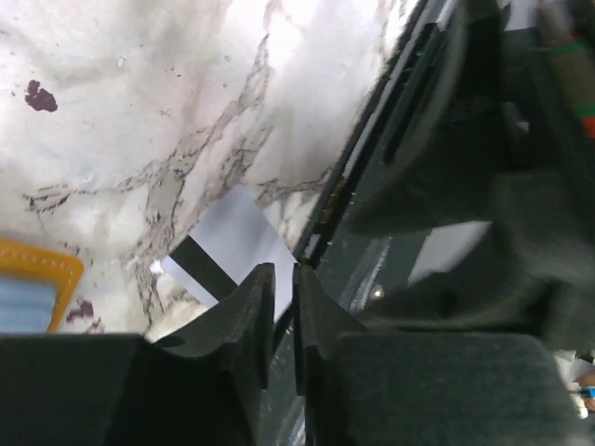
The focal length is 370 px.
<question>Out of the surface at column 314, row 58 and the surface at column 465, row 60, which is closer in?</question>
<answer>Looking at the surface at column 314, row 58 and the surface at column 465, row 60, what sits nearer the lens is the surface at column 465, row 60.</answer>
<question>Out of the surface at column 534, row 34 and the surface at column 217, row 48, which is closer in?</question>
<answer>Looking at the surface at column 534, row 34 and the surface at column 217, row 48, what sits nearer the lens is the surface at column 534, row 34.</answer>
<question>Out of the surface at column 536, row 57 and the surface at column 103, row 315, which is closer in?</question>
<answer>Looking at the surface at column 536, row 57 and the surface at column 103, row 315, what sits nearer the lens is the surface at column 536, row 57.</answer>
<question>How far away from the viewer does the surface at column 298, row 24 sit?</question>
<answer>Looking through the camera, the surface at column 298, row 24 is about 0.179 m away.</answer>
